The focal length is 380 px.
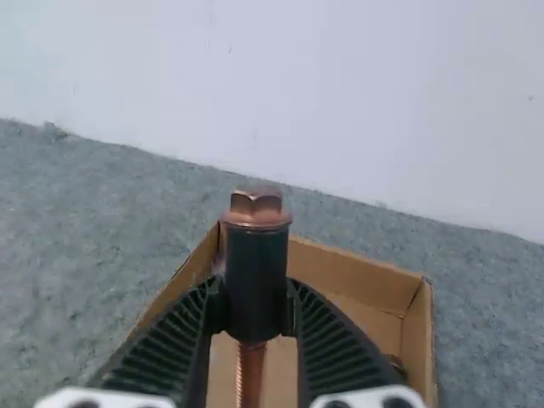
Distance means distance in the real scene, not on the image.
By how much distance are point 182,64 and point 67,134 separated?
20.0 cm

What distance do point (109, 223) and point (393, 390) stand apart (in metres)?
0.327

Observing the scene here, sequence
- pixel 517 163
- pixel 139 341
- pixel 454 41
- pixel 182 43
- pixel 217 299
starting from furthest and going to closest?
pixel 182 43 > pixel 517 163 > pixel 454 41 > pixel 217 299 > pixel 139 341

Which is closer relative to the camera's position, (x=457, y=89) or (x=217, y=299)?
(x=217, y=299)

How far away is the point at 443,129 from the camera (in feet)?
1.171

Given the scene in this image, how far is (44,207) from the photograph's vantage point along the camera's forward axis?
0.361m

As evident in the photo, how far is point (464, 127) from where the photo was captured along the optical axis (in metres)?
0.350

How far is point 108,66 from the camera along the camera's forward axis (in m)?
0.430

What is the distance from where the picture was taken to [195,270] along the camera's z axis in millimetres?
269

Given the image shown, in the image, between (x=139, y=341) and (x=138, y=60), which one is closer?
(x=139, y=341)

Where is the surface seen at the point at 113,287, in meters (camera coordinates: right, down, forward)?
(-0.125, 0.062, 0.288)

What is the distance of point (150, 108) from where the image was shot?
1.452ft

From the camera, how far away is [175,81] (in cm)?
41.4

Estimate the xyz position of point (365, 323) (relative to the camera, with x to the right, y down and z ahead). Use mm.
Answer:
(62, 86, 279)

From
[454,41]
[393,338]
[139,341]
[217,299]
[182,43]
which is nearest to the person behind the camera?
[139,341]

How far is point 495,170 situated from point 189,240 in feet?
0.957

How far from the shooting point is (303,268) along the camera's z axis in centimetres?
28.5

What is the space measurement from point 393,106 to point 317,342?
31.2 centimetres

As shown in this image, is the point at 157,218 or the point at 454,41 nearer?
the point at 454,41

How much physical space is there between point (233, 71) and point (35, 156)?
251 mm

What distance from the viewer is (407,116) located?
1.183 feet

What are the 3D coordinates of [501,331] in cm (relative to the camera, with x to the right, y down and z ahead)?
(16.6, 9.6, 28.9)

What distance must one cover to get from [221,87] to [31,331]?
274mm
